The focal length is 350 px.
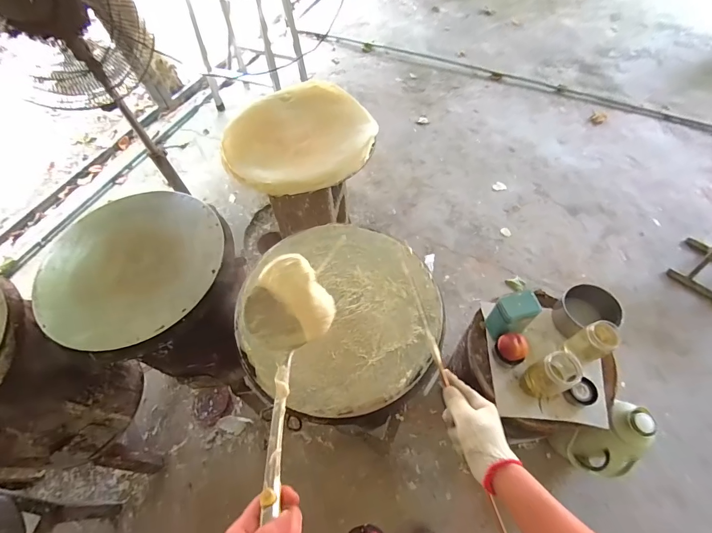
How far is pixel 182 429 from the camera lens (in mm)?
1337

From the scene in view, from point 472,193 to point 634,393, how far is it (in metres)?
1.117

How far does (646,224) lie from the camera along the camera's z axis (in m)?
1.719

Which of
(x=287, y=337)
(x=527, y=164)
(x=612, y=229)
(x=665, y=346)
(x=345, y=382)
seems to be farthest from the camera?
(x=527, y=164)

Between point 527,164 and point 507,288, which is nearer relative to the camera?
point 507,288

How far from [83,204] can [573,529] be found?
2.606 m

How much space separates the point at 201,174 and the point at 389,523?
210.5 centimetres

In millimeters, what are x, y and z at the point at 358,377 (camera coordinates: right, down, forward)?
(5, 194, 610)

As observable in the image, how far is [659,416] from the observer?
1.311 metres

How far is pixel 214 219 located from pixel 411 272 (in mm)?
466

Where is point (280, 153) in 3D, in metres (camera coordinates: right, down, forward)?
(-0.192, -0.287, 0.882)

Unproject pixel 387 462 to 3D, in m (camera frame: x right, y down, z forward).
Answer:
(0.111, 0.689, 1.226)

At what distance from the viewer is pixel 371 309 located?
668mm

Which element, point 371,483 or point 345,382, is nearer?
point 345,382

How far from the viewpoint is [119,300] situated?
70.9cm

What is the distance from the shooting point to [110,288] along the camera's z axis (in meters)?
0.715

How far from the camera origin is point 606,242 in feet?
5.594

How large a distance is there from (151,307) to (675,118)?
9.161ft

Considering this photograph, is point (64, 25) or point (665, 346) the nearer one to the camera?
point (64, 25)

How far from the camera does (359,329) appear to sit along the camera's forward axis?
2.120ft

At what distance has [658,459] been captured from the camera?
1284 mm

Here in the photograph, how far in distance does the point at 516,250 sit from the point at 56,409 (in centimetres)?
180.2

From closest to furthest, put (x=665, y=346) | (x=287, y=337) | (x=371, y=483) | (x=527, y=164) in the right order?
(x=287, y=337) → (x=371, y=483) → (x=665, y=346) → (x=527, y=164)
